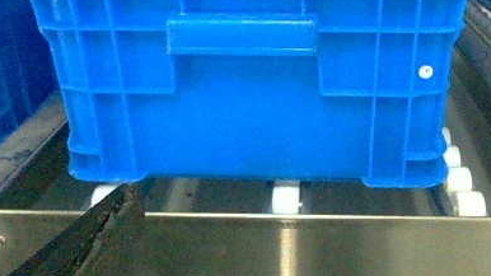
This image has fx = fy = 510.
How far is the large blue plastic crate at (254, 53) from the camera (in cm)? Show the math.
Real span ≈ 29.6 cm
Edge pixels: (52, 50), (450, 57)
Apparent span = √((450 - 52)² + (57 - 50)²) = 398 px
Depth = focal length · real span / apparent span = 510 · 29.6 / 398 = 37.9 cm
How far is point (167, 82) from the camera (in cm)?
37.5
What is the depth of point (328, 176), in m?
0.407
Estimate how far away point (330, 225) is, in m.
0.348
